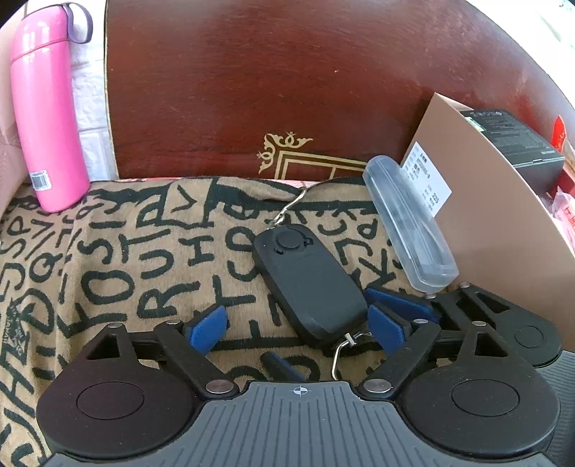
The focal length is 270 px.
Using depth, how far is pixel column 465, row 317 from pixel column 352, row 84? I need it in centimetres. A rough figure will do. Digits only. 21
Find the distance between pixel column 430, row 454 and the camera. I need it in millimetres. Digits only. 35
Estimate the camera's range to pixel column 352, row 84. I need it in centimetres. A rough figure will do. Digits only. 22
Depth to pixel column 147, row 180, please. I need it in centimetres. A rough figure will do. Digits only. 22
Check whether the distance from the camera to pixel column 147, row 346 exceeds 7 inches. no
